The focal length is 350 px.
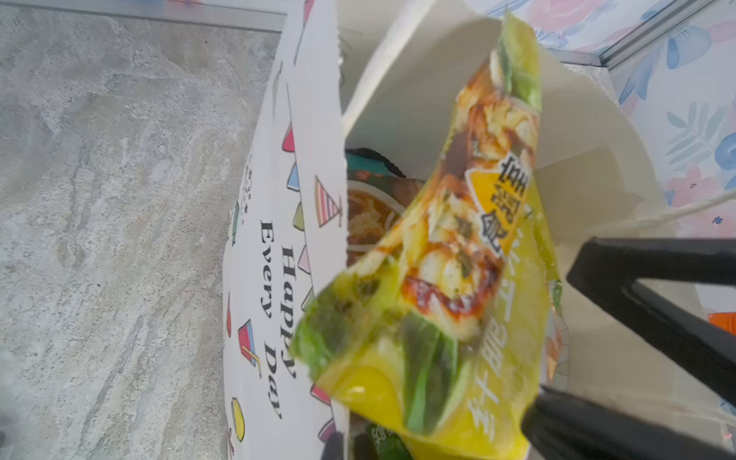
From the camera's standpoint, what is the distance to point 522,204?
105 mm

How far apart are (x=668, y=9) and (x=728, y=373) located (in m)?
0.805

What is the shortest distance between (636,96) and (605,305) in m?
0.807

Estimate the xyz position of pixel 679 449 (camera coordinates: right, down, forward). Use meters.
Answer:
(0.053, 0.035, 0.061)

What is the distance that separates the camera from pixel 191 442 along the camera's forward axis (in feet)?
0.906

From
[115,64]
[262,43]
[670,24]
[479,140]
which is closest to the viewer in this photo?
[479,140]

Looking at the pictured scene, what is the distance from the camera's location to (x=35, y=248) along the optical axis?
265mm

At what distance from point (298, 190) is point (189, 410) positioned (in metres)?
0.263

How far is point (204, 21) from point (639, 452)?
45.4 cm

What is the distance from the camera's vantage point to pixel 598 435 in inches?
2.66

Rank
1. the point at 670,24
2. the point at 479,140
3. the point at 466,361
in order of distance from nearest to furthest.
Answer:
the point at 466,361
the point at 479,140
the point at 670,24

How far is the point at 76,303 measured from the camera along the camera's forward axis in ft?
0.876

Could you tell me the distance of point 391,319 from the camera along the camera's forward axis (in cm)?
7.4

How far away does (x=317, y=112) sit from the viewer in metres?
0.096

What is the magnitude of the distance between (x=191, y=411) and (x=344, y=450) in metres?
0.262

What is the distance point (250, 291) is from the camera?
16.3 cm

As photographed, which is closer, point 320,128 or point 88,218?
point 320,128

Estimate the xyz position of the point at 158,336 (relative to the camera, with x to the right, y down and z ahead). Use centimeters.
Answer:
(-17.5, 8.3, 28.4)

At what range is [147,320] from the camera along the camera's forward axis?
28.4cm

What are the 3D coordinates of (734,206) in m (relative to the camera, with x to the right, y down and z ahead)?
(0.616, -0.037, 0.617)

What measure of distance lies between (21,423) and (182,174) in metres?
0.210

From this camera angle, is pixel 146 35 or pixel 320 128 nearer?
pixel 320 128

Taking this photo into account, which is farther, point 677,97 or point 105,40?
point 677,97
